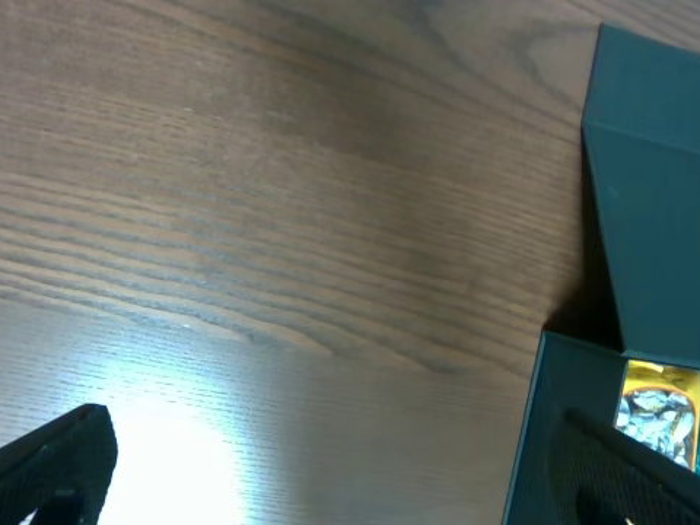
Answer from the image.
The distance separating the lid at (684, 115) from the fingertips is 0.438 m.
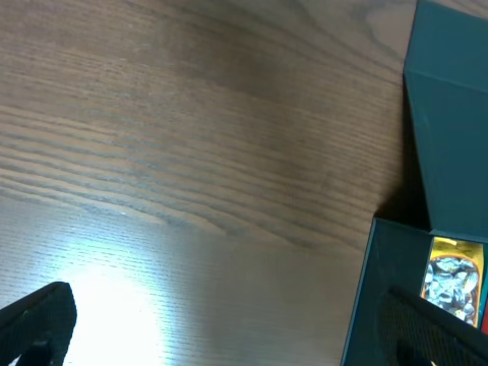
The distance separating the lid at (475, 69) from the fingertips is 0.437 m.
